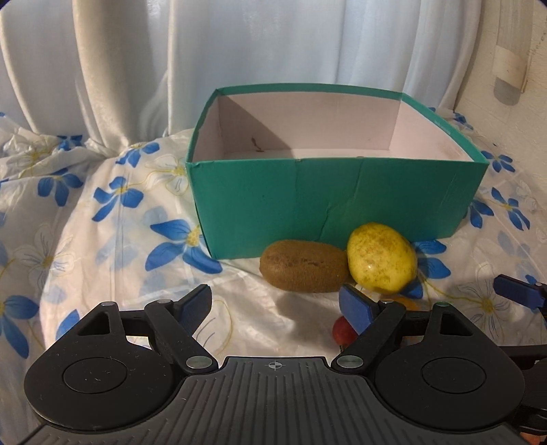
**How far away from the viewer does the spot at (168, 211) sit? Measure in inches.**
11.3 inches

**which one is more distant the spot at (386, 208) or the spot at (493, 222)**
The spot at (493, 222)

**Find the real distance, not the image one, between the spot at (386, 208) and the spot at (168, 211). Measure in inches.**
9.3 inches

**Find the difference in distance from the camera, the spot at (116, 130) versus the spot at (143, 27). Measure in inches.**
4.1 inches

**how far is the spot at (116, 130) from the spot at (493, 222) in real life
Measure in inches.**
24.8 inches

**the camera and the spot at (294, 147) more than 20 inches apart? Write 1 for yes and 0 for no.**
0

**How far is the spot at (165, 18) from where the picture was taken? Measure in inches.**
10.4 inches

